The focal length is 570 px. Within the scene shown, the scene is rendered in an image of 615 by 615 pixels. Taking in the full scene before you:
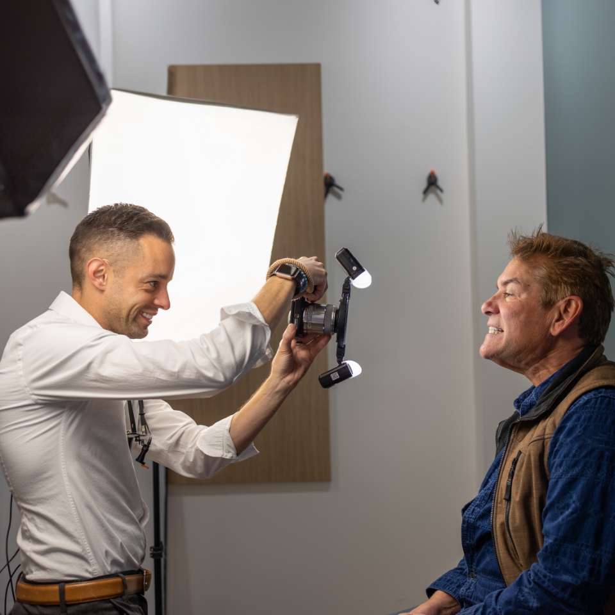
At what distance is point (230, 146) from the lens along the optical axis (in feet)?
5.98

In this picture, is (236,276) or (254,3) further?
(254,3)

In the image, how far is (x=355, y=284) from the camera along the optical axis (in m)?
1.60

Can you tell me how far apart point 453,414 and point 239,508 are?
114 cm

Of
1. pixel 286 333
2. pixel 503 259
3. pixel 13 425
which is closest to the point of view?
pixel 13 425

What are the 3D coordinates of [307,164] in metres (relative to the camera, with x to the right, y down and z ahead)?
(0.00, -0.70, 2.81)

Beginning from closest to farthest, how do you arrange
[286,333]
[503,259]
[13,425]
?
[13,425] < [286,333] < [503,259]

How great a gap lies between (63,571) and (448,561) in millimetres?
2033

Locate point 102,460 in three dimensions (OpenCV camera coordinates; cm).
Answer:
(-49, 37, 138)

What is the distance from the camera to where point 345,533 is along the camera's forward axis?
9.10 feet

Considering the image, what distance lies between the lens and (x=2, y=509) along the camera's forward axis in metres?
2.02

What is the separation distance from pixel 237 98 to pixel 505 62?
1.30 m

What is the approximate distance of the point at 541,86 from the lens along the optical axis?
275 cm

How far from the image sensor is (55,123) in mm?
582

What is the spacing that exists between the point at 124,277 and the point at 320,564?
76.1 inches

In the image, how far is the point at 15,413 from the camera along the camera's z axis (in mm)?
1303

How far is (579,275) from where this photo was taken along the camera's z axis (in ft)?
5.06

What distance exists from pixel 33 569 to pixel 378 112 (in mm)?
2400

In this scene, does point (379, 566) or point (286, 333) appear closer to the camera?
point (286, 333)

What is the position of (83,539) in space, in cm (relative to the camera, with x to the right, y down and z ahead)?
(-51, 52, 130)

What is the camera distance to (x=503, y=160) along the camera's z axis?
274 cm

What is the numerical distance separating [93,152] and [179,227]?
0.34m
